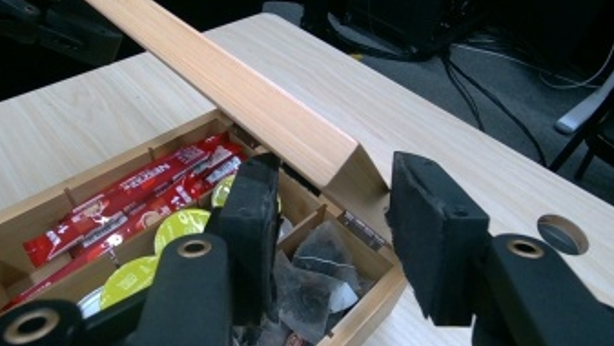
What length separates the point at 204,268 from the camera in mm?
63

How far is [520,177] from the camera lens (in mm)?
460

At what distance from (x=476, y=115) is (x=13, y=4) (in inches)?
63.09

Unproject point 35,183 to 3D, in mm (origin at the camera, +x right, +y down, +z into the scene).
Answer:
(-268, 10, 385)

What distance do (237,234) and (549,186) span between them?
0.478 meters

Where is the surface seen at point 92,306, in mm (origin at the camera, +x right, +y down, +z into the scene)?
(-139, 86, 256)

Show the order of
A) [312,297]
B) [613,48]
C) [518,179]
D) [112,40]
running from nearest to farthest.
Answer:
[112,40] < [312,297] < [518,179] < [613,48]

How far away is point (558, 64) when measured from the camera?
158.8 cm

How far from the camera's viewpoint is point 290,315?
10.11 inches

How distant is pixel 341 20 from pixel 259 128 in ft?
6.377

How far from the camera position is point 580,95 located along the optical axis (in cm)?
175.0

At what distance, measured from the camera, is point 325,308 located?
0.261 meters

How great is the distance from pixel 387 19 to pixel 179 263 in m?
1.864

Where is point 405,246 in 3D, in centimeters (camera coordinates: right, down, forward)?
(2.2, 1.7, 9.1)

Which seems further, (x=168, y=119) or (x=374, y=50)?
(x=374, y=50)

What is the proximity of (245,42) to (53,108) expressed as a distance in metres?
0.278

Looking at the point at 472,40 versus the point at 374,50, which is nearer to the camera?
the point at 374,50

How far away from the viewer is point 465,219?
0.234ft

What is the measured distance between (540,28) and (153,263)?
1856mm

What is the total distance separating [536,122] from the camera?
1.580 metres

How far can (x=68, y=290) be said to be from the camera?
0.253 metres

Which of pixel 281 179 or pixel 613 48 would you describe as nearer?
pixel 281 179

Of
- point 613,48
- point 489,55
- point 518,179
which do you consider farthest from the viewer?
point 489,55
